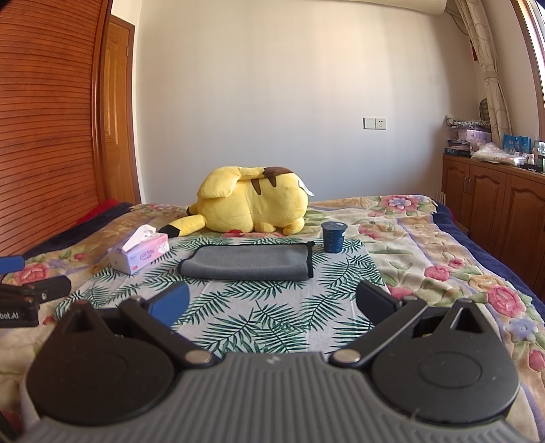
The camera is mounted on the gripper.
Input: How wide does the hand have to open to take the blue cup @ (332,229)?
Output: Probably around 5.3 centimeters.
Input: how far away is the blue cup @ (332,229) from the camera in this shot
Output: The camera is 60.1 centimeters from the blue cup @ (332,229).
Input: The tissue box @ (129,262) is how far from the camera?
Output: Maybe 51.4 centimeters.
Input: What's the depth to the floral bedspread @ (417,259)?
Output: 58.2 centimeters from the camera.
